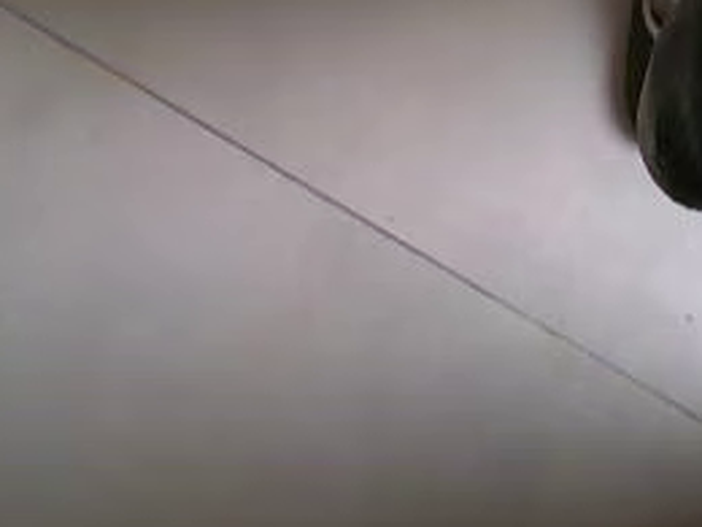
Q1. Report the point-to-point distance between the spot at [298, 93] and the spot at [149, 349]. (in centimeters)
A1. About 17.4 cm

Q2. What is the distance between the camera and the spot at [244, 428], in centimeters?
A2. About 64.7 cm

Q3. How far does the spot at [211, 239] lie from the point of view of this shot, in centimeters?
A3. About 64.3 cm

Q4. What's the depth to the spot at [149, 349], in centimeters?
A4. About 64.9 cm

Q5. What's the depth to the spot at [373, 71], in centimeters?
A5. About 62.8 cm

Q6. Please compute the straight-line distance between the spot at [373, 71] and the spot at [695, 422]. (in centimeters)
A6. About 27.1 cm

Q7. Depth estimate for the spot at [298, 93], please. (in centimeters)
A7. About 63.4 cm

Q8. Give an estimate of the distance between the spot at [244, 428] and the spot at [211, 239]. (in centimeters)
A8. About 11.3 cm

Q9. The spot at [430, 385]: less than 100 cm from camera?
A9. Yes

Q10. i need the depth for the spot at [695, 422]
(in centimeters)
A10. About 60.5 cm

